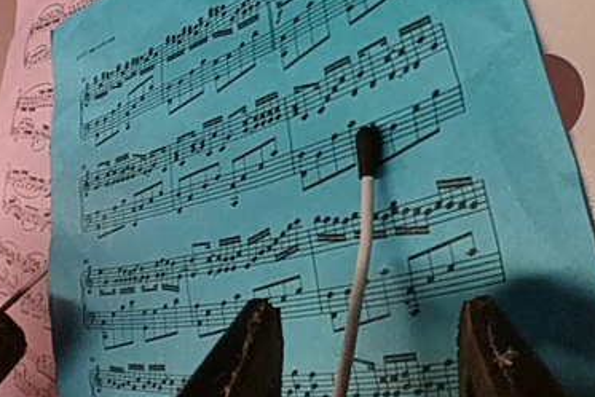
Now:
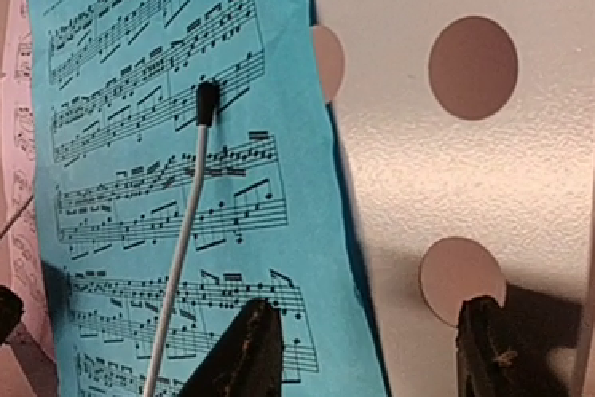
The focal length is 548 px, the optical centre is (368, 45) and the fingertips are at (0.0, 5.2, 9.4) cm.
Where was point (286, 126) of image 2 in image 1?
[502, 168]
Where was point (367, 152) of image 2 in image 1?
out of view
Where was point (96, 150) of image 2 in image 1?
[156, 218]
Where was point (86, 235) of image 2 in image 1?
[133, 320]
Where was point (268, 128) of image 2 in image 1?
[472, 173]
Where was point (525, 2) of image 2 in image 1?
out of view
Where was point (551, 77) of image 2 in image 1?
out of view
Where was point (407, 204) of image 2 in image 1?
out of view
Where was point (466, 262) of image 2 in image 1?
out of view
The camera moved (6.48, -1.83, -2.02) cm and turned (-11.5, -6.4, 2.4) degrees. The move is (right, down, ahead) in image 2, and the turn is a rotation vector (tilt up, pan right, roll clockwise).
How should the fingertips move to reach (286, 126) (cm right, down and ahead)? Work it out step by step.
In image 1: (502, 168)
Lens distortion: small
Without the rotation = (502, 168) rotated by (11.5, 6.4, -2.4) degrees = (568, 51)
Parallax in x = 568 - 286 = 282 px
Pixels from centre = 568 - 368 = 200 px
Depth = (focal length * move right - pixels from centre * move ahead) / parallax = (548 * 6.48 - 200 * (-2.02)) / 282 = (3551.04 - (-404)) / 282 = 3955.04 / 282 = 14.0 cm
Right of the camera = (x - centre x) * depth / focal length = (286 - 368) * 14.0 / 548 = -2.1 cm
Down from the camera = (y - centre y) * depth / focal length = (126 - 45) * 14.0 / 548 = 2.1 cm
From the fingertips = (right, down, depth) - fingertips = (-2.1, 2.1, 14.0) - (0.0, 5.2, 9.4) = (-2.1, -3.1, 4.6) cm
Would closing now pinch that exact spot? no
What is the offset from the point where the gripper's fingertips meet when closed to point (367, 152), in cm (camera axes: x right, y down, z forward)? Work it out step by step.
In image 1: out of view, so can't triangulate
Depth ~ 11.6 cm
Right of the camera = (x - centre x) * depth / focal length = (367 - 368) * 11.6 / 548 = 0.0 cm
Down from the camera = (y - centre y) * depth / focal length = (152 - 45) * 11.6 / 548 = 2.3 cm
From the fingertips = (right, down, depth) - fingertips = (0.0, 2.3, 11.6) - (0.0, 5.2, 9.4) = (0.0, -2.9, 2.2) cm
Would closing now pinch that exact spot? no
